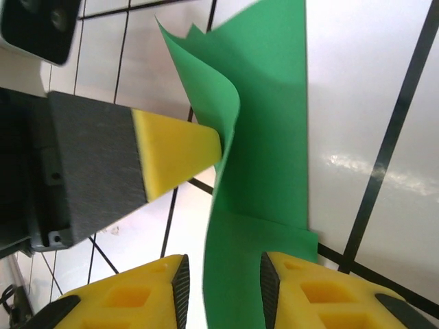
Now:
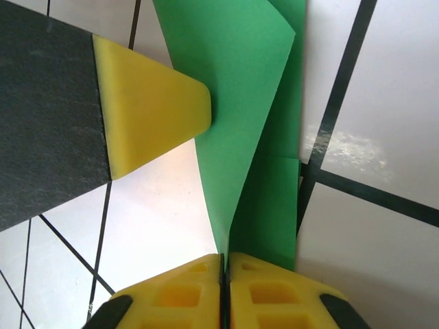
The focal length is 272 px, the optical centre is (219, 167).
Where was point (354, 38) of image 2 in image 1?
[382, 157]
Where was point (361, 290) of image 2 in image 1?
out of view
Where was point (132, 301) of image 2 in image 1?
on the gripper
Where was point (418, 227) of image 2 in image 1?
out of view
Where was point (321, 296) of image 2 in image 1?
on the gripper
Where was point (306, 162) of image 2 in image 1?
[341, 252]
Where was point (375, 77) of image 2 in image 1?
[401, 192]
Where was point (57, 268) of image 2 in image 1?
hidden
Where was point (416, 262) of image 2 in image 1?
out of view
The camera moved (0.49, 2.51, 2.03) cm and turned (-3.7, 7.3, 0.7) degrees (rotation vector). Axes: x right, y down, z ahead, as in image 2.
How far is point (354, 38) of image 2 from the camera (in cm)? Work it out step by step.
In image 1: (382, 157)
Lens distortion: small
Without the rotation = (382, 157) rotated by (3.7, -7.3, -0.7) degrees = (338, 139)
Disparity in y = 139 - 38 = 101 px
Pixels from centre = 139 - 167 = -28 px
Depth = (focal length * move down - pixels from centre * move ahead) / disparity = (272 * 2.51 - (-28) * 2.03) / 101 = (682.72 - (-56.84)) / 101 = 739.56 / 101 = 7.3 cm
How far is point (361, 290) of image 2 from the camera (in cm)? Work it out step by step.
In image 1: out of view, so can't triangulate
Estimated depth ~ 7.4 cm
